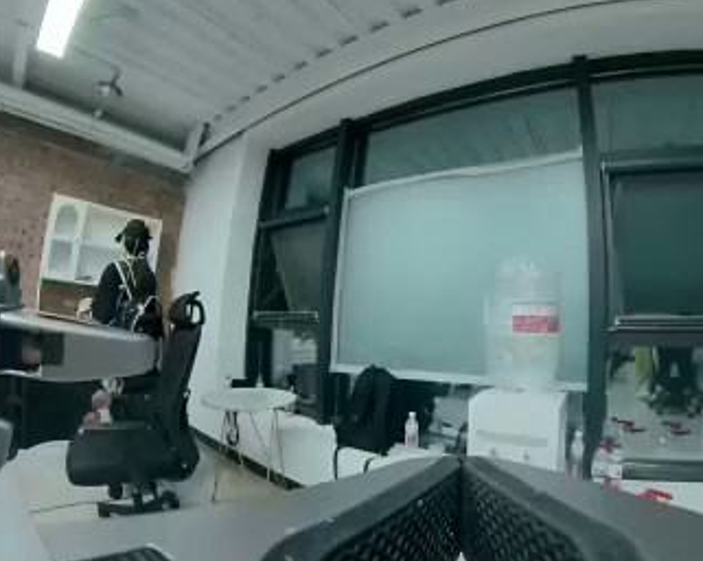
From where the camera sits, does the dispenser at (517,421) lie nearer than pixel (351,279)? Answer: Yes.
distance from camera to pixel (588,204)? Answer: About 49.9 inches.
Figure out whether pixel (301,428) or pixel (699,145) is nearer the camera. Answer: pixel (699,145)
